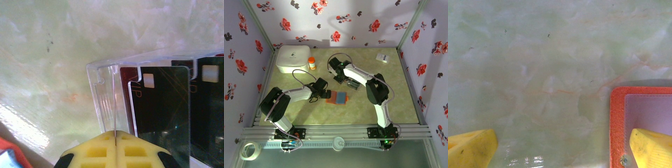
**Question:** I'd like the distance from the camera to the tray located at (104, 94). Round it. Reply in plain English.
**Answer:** 6 in or so.

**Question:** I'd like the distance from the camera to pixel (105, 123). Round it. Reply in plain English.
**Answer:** 6 in or so.

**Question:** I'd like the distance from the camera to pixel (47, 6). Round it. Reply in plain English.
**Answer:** 4 in or so.

